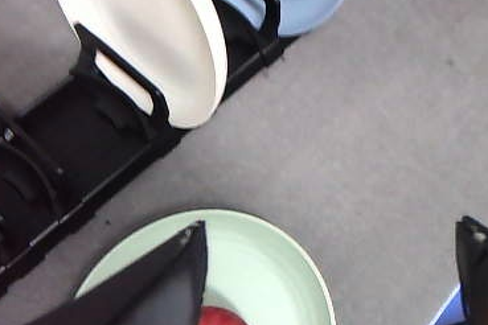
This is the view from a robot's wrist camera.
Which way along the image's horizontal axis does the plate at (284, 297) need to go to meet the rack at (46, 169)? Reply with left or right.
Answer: Left.
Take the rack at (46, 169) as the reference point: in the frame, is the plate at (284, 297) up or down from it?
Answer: Down.
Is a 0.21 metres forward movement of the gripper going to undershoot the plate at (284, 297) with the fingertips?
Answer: Yes.
